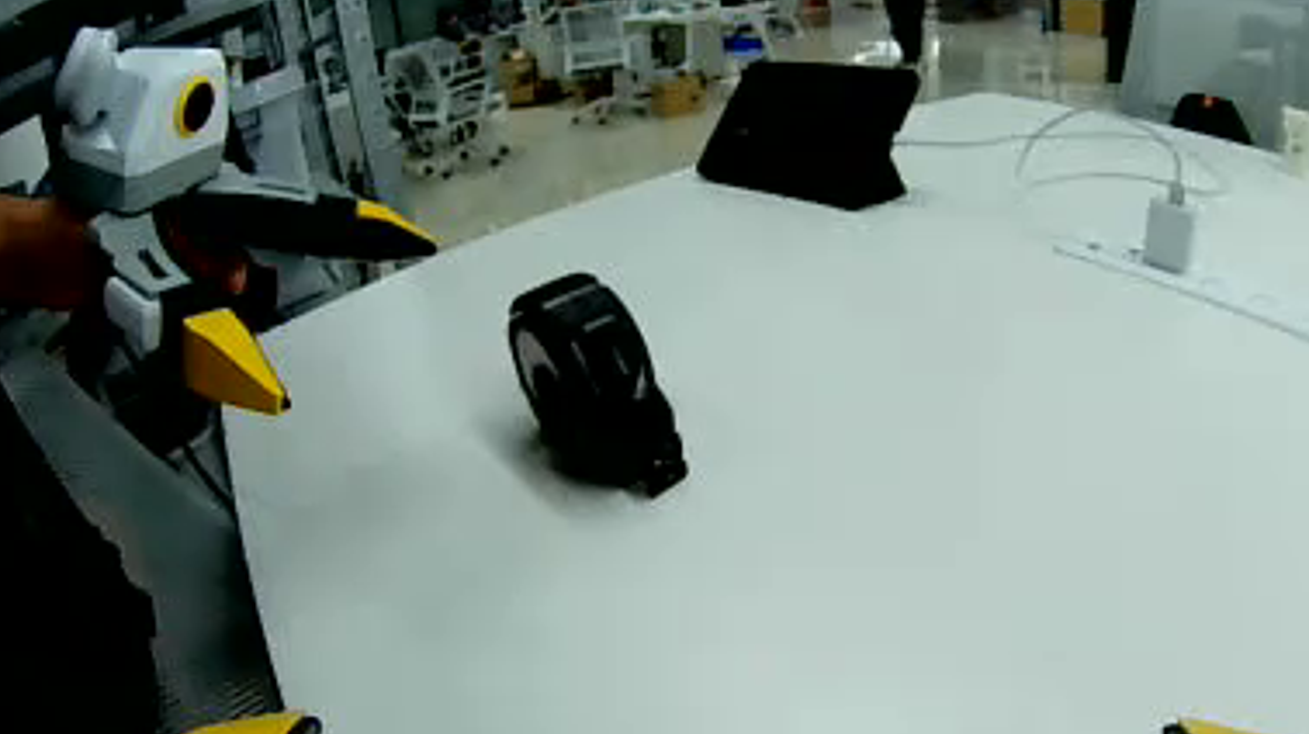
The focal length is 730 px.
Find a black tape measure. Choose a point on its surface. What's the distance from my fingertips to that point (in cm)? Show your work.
Where the fingertips would meet: pixel (764, 701), depth ≈ 12.5 cm
Black tape measure: pixel (576, 337), depth ≈ 32.0 cm
Forward = object depth − fingertip depth = 32.0 − 12.5 = 19.5 cm
Right of the fingertips ≈ -7.8 cm
Down from the fingertips ≈ -7.5 cm
Straight-line distance = √(forward² + right² + down²) = √(19.5² + (-7.8)² + (-7.5)²) = 22.3 cm
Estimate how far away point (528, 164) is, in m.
3.49
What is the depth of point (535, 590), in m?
0.28
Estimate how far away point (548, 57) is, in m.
4.55
